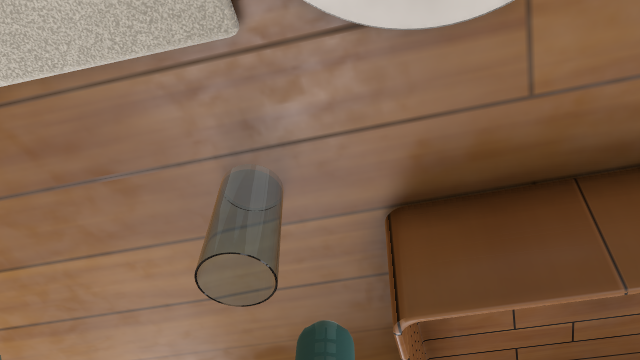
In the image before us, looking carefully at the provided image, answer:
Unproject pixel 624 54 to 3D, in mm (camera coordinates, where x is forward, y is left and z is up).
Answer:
(486, -249, 103)

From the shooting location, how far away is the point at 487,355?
2.446 ft

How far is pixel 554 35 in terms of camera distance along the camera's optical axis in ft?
1.56

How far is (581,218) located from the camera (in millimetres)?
528

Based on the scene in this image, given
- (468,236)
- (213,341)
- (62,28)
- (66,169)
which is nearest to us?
(62,28)

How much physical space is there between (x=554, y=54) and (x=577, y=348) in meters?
0.41

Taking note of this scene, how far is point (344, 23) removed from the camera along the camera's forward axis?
1.560ft

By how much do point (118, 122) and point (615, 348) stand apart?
24.90 inches

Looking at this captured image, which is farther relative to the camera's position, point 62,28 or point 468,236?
point 468,236

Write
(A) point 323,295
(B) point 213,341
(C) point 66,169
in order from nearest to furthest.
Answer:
(C) point 66,169
(A) point 323,295
(B) point 213,341

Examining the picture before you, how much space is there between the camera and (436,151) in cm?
55.6

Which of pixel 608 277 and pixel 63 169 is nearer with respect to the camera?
pixel 608 277

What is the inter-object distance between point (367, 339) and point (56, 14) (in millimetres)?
513

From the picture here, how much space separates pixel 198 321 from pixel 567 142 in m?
0.47

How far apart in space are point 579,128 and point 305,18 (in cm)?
26.6

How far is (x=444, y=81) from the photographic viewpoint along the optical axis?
0.51m

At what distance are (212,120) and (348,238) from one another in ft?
0.65

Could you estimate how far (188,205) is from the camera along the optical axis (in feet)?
2.00

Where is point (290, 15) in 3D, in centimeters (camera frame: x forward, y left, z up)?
(47.2, 2.3, 13.1)

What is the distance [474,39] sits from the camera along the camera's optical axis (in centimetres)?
48.1

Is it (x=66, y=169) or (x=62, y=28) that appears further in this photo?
(x=66, y=169)

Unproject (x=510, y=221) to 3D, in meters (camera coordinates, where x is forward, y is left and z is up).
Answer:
(0.546, -0.175, -0.038)

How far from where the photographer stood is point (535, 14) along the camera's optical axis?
46.6 centimetres
